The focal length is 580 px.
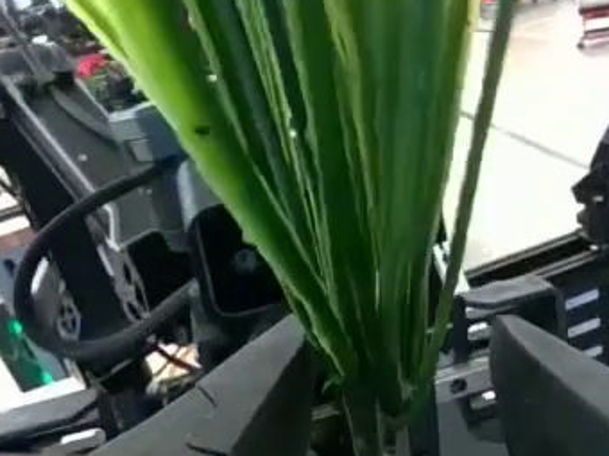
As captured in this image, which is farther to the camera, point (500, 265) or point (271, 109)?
point (500, 265)

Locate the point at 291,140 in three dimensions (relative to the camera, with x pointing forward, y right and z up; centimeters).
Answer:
(9.1, -0.2, 1.3)

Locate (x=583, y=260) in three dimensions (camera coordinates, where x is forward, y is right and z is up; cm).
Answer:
(69.4, 34.8, -4.0)

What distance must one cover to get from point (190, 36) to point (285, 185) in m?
0.03

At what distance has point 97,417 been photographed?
0.67 m

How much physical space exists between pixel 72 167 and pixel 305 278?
30.7 centimetres

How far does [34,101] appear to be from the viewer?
392 mm

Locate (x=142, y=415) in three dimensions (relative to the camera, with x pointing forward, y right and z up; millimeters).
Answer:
(640, -174, -204)

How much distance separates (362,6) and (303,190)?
2.9 centimetres

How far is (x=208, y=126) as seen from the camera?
3.31 inches

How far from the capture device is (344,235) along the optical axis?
0.09 meters

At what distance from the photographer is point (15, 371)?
2151mm

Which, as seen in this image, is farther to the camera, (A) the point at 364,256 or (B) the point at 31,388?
(B) the point at 31,388

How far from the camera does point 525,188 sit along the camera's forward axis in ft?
9.45

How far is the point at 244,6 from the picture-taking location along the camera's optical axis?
83mm

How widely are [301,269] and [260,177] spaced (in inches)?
0.66

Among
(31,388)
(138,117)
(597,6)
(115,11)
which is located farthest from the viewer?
(597,6)

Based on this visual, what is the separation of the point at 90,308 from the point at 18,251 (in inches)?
49.66

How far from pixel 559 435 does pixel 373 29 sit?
61 mm

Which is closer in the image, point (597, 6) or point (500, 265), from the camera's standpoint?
point (500, 265)

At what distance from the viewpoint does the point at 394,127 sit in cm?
8.5

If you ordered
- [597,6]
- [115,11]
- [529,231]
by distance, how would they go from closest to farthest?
[115,11] < [529,231] < [597,6]

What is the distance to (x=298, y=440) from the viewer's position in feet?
0.28
